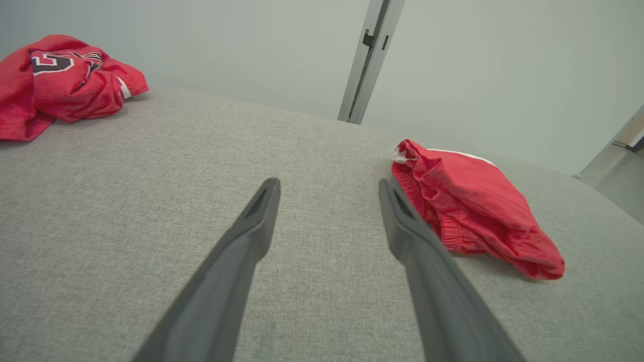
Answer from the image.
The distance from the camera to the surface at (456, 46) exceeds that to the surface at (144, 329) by 503 millimetres.
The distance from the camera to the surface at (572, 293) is 229 millimetres.
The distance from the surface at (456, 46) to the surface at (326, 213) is 658 millimetres.
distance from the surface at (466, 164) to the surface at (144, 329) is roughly 331 millimetres
